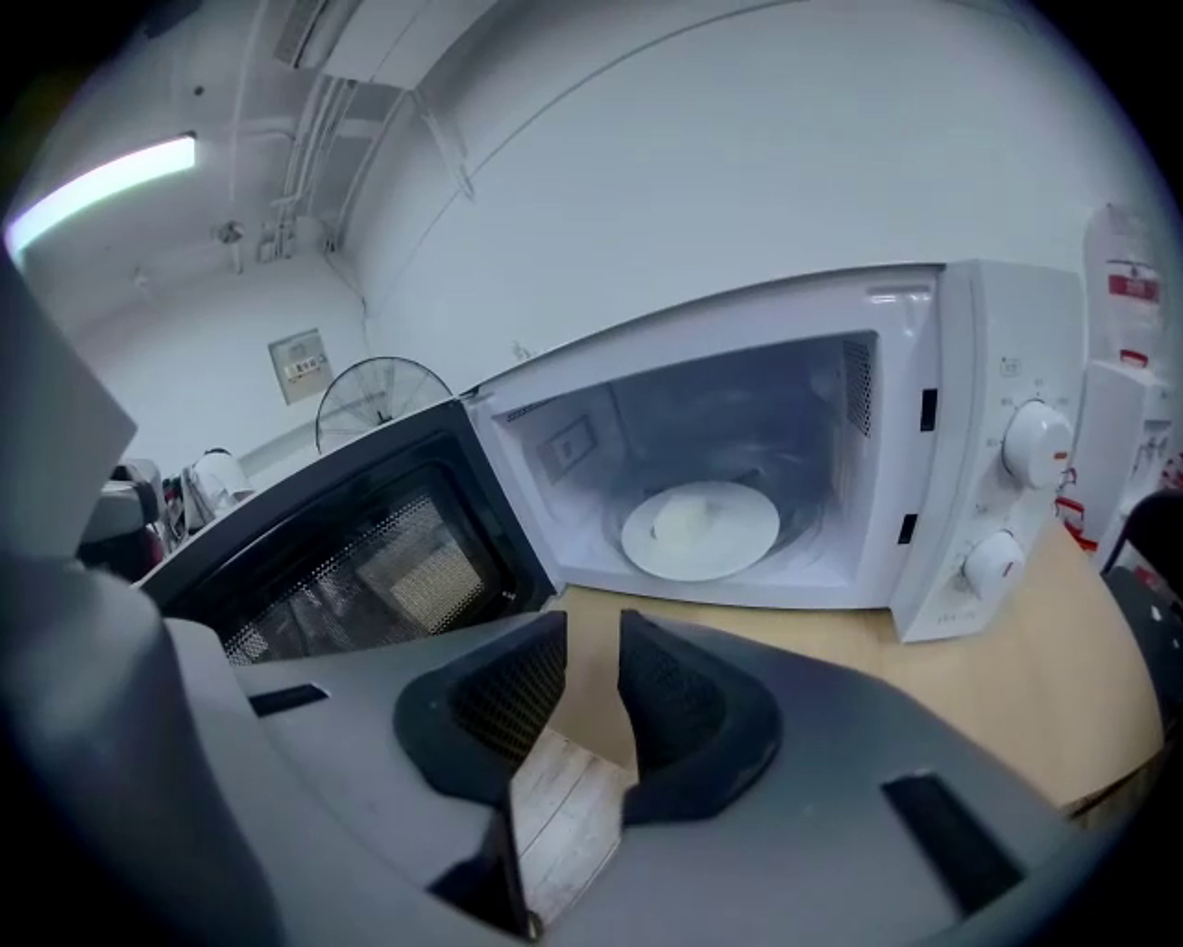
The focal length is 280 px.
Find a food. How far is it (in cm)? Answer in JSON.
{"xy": [697, 529], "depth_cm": 25.4}
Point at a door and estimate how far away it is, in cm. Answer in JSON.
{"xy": [353, 555], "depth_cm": 16.2}
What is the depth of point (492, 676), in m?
0.065
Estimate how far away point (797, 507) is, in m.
0.252
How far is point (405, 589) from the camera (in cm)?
19.4
